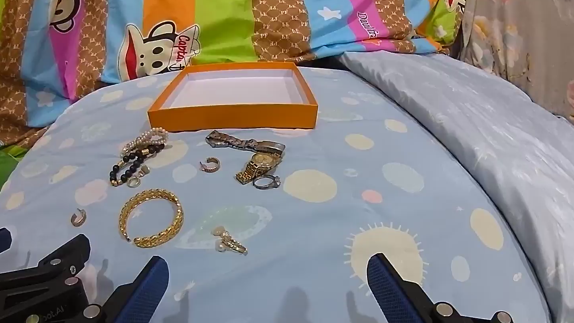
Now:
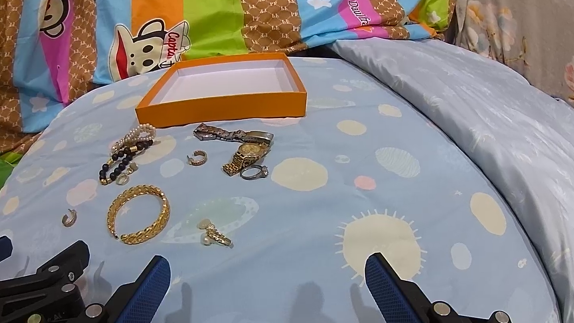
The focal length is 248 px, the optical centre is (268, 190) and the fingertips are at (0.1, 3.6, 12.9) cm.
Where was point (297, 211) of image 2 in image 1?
[308, 221]
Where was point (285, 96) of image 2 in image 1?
[297, 107]
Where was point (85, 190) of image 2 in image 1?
[94, 190]
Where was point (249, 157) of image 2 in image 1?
[262, 167]
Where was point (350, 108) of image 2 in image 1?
[358, 121]
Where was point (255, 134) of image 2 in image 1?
[267, 144]
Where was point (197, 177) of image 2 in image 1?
[210, 184]
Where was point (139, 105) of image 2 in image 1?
[151, 108]
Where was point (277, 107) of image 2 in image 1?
[287, 118]
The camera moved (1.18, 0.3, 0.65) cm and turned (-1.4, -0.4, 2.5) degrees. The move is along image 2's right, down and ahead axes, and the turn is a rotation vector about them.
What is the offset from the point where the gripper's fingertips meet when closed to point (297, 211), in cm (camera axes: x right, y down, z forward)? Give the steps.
Match in image 1: (308, 221)
Lens distortion: small
With the camera's turn undone = (308, 221) rotated by (1.4, 0.4, -2.5) degrees = (311, 213)
Shift in x = 311 - 297 = 14 px
Pixels from centre = 311 - 268 = 43 px
Depth = (focal length · move right - pixels from centre · move ahead) / shift = (248 · 1.18 - 43 · 0.65) / 14 = (292.64 - 27.95) / 14 = 264.69 / 14 = 18.9 cm
Right of the camera = (x - centre x) · depth / focal length = (297 - 268) · 18.9 / 248 = 2.2 cm
Down from the camera = (y - centre y) · depth / focal length = (211 - 190) · 18.9 / 248 = 1.6 cm
Offset = (right, down, depth) - fingertips = (2.2, 1.6, 18.9) - (0.1, 3.6, 12.9) = (2.1, -2.0, 6.0) cm
Between the fingers? no
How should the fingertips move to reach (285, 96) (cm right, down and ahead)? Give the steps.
Match in image 1: (297, 107)
Lens distortion: small
With the camera's turn undone = (297, 107) rotated by (1.4, 0.4, -2.5) degrees = (295, 99)
Shift in x = 295 - 285 = 10 px
Pixels from centre = 295 - 268 = 27 px
Depth = (focal length · move right - pixels from centre · move ahead) / shift = (248 · 1.18 - 27 · 0.65) / 10 = (292.64 - 17.55) / 10 = 275.09 / 10 = 27.5 cm
Right of the camera ≈ 2.0 cm
Down from the camera ≈ -11.1 cm
Offset = (right, down, depth) - fingertips = (2.0, -11.1, 27.5) - (0.1, 3.6, 12.9) = (1.9, -14.7, 14.6) cm
Between the fingers? no
